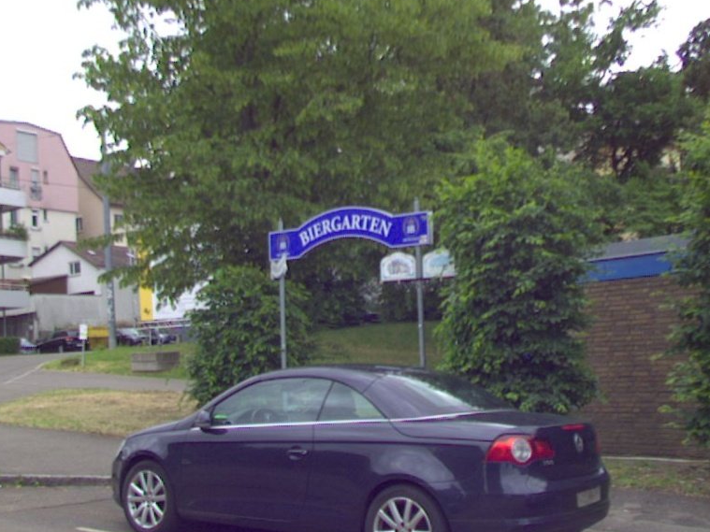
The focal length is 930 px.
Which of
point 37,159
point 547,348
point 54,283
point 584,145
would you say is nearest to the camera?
point 547,348

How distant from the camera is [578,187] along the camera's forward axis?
10.1m

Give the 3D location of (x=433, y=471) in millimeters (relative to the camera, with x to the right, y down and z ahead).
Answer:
(499, 1279, 5913)

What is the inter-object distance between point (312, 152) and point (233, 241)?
1853 millimetres

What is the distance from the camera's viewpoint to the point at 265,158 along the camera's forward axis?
13996 millimetres

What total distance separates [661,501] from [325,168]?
7.14 metres

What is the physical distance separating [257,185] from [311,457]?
7.44 meters

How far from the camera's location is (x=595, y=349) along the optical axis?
10.2 m

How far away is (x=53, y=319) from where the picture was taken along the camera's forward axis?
62.2m

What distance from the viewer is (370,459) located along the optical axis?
20.3ft

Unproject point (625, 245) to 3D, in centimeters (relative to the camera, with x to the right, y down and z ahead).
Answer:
(349, -24, 1228)

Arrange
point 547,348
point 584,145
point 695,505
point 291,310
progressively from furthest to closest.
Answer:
1. point 584,145
2. point 291,310
3. point 547,348
4. point 695,505

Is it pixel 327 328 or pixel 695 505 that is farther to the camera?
pixel 327 328

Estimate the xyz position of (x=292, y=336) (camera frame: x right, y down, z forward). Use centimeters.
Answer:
(-87, 94, 1281)

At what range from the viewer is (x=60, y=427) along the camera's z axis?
610 inches

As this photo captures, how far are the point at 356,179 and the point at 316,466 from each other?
31.9 feet

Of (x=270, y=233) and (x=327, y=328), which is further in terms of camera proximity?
(x=327, y=328)

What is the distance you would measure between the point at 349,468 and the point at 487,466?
96cm

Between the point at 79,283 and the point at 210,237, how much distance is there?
170 feet

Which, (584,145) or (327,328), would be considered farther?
(584,145)

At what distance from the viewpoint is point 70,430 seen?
15156 millimetres

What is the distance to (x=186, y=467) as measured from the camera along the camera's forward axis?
720cm

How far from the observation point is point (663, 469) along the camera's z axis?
365 inches
